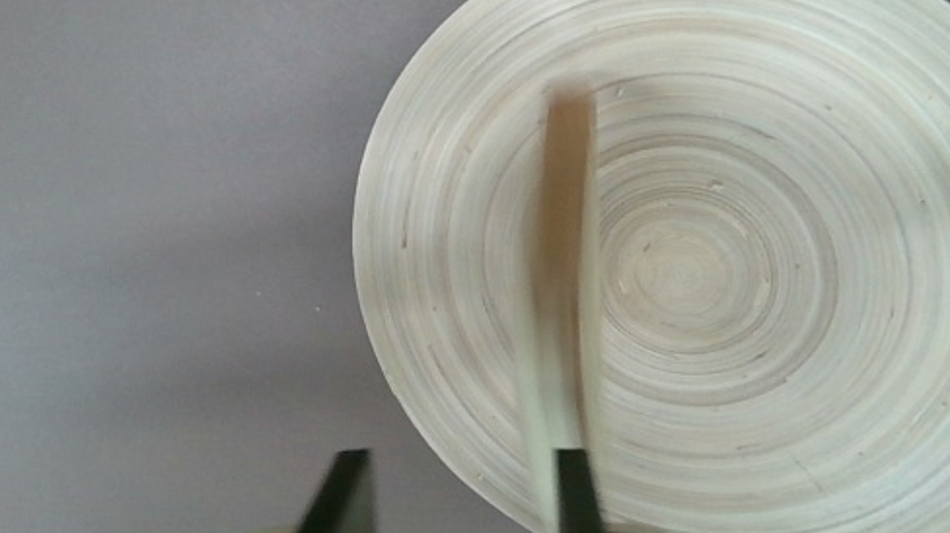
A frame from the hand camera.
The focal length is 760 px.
gap between jaw tips and the plate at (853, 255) (millimetres)? Return JSON. Answer: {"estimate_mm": 207}
